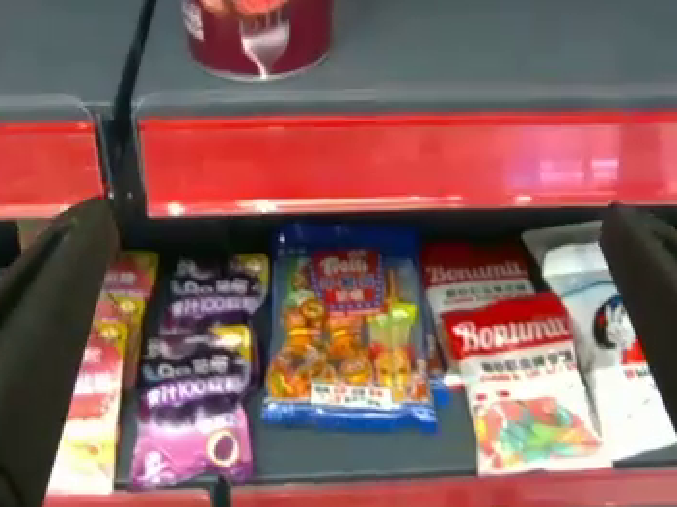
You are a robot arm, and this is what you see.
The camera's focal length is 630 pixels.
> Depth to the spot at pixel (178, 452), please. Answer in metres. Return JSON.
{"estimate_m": 0.560}
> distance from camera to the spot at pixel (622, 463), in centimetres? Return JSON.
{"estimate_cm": 59.5}
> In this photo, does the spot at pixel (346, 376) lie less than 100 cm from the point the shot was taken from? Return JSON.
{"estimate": true}
